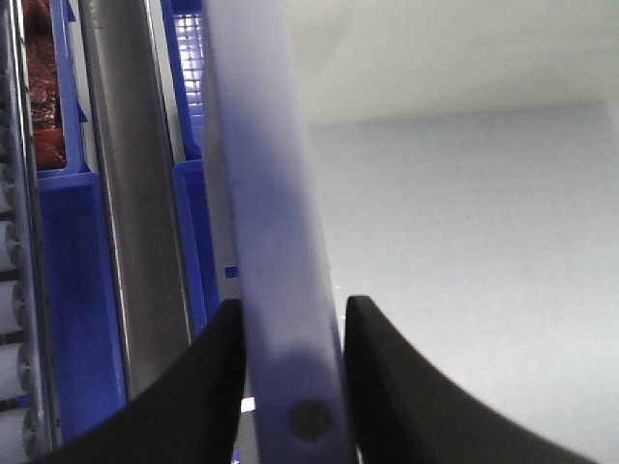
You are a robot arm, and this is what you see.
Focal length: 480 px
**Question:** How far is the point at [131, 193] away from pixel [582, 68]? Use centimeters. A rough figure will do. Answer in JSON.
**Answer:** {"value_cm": 29}

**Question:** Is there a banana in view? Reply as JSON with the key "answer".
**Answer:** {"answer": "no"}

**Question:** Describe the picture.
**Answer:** A blurry, long lavender-grey object runs down the view between black gripper fingers, with blue bins and metal rails on the left and a broad pale surface on the right.

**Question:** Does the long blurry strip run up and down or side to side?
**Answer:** Up and down, slightly tilted

